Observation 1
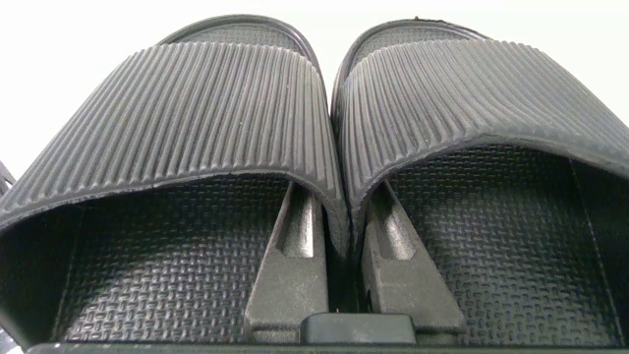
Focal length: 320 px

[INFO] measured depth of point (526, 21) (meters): 0.335
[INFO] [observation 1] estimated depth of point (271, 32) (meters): 0.169
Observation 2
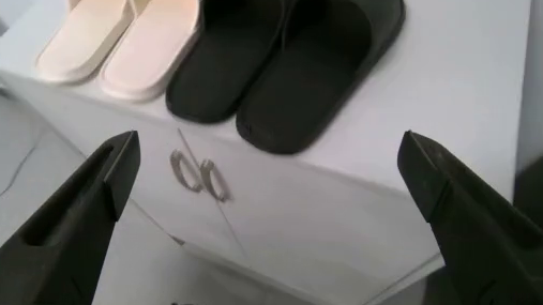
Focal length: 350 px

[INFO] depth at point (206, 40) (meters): 0.432
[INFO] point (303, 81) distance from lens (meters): 0.379
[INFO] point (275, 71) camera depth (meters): 0.391
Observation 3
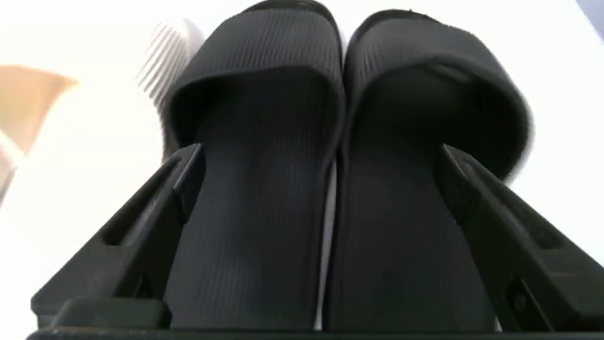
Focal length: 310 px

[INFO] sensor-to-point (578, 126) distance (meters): 0.244
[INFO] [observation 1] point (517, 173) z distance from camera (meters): 0.116
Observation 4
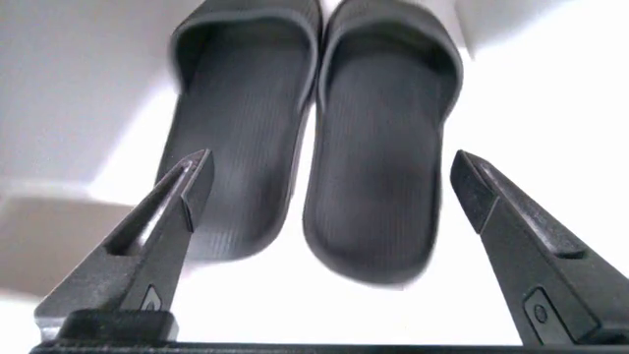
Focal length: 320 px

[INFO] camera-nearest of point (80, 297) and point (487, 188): point (80, 297)
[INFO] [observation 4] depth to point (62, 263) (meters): 0.153
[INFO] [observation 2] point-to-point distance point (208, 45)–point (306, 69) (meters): 0.131
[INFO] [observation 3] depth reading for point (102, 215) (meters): 0.197
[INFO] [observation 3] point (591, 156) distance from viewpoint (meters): 0.233
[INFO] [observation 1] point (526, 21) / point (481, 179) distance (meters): 0.320
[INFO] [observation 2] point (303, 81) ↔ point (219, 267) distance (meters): 0.699
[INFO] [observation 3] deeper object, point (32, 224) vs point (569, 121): point (569, 121)
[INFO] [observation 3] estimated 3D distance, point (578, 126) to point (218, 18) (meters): 0.288
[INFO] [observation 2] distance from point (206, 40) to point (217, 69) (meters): 0.051
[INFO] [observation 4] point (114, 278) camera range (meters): 0.066
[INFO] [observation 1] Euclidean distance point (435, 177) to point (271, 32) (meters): 0.116
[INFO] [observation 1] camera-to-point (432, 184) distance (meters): 0.109
